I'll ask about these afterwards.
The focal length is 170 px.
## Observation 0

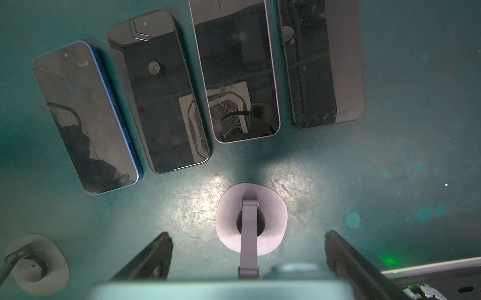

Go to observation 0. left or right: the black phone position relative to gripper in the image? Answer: Right
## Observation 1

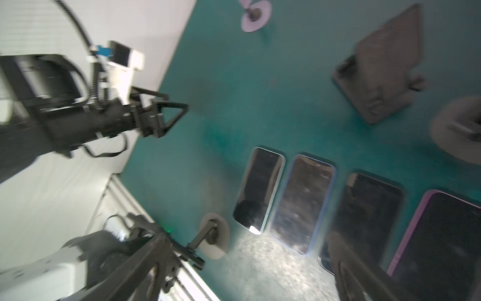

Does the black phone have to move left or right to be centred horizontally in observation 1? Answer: Left
